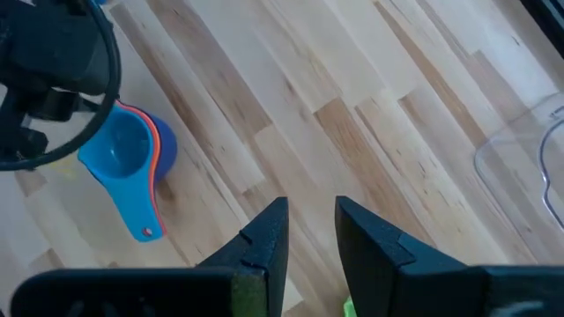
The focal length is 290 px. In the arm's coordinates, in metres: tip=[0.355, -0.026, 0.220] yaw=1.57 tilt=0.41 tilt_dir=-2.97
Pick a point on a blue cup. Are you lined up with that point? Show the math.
Blue cup: pixel (128, 155)
Where the gripper would land: (311, 184)
Error right in the picture: about -0.194 m
Error up in the picture: about 0.032 m
Picture right, in the arm's axes = (cos(yaw), sin(yaw)) = (cos(1.57), sin(1.57)) = (0.001, 1.000)
Picture up, in the arm's axes = (-sin(yaw), cos(yaw)) = (-1.000, 0.001)
Move = error right * picture right + error up * picture up = -0.194 * (0.001, 1.000) + 0.032 * (-1.000, 0.001) = (-0.032, -0.194) m
New position = tip + move = (0.355, -0.026) + (-0.032, -0.194) = (0.323, -0.220) m
Length of the move = sqrt((-0.032)^2 + (-0.194)^2) = 0.197 m
Lined up (within 0.02 m)? 0.197 >= 0.02, so no
